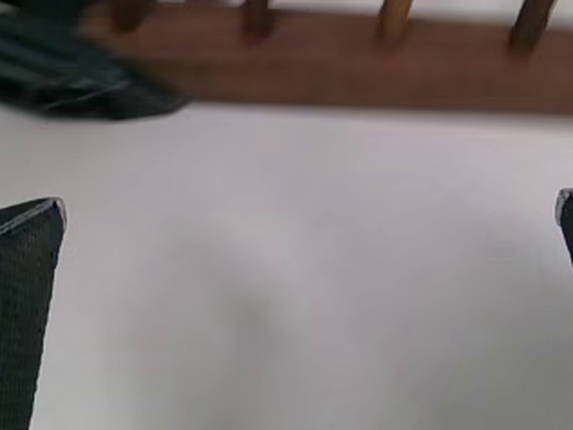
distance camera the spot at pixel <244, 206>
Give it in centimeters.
Its depth is about 19.1 centimeters.
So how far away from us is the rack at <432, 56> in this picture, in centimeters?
About 19.9 centimeters.
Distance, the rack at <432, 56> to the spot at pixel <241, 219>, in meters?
It comes to 0.070 meters.
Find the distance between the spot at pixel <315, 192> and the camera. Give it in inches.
It's 7.7 inches away.
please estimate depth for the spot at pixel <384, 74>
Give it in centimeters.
It's about 19.9 centimeters away.
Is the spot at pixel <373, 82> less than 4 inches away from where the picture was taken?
no
